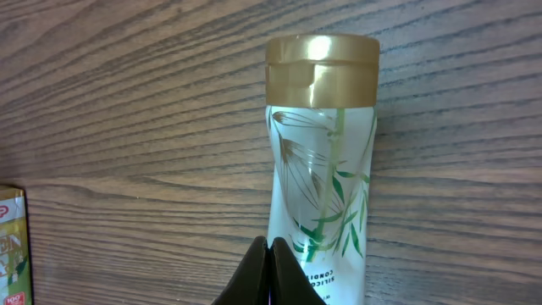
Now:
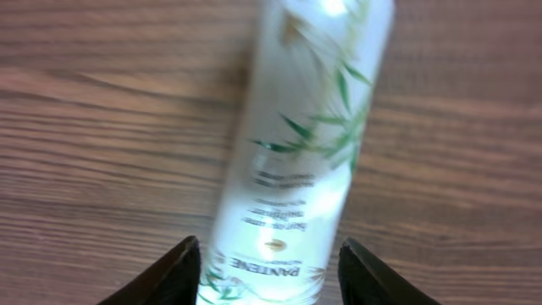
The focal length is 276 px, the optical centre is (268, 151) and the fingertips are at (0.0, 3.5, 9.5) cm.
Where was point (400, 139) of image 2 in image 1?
[421, 210]
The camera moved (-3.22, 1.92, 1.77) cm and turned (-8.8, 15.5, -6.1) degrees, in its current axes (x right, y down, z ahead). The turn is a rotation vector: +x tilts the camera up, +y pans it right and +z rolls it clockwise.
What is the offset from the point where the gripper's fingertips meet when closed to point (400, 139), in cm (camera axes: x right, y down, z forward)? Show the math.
Same point in image 1: (421, 210)
Lens distortion: small
With the camera's turn undone = (421, 210) rotated by (8.8, -15.5, 6.1) degrees = (328, 173)
Shift in x = 328 − 400 = -72 px
Pixels from centre = 328 − 268 = 60 px
Depth = (focal length × move right − pixels from centre × move ahead) / shift = (276 × (-3.22) − 60 × 1.77) / (-72) = (-888.72 − 106.2) / (-72) = -994.92 / (-72) = 13.8 cm
Right of the camera = (x − centre x) × depth / focal length = (400 − 268) × 13.8 / 276 = 6.6 cm
Down from the camera = (y − centre y) × depth / focal length = (139 − 151) × 13.8 / 276 = -0.6 cm
From the fingertips = (right, down, depth) − fingertips = (6.6, -0.6, 13.8) − (0.0, 3.5, 9.5) = (6.6, -4.1, 4.3) cm
If I closed now, would that point be between the fingertips? no
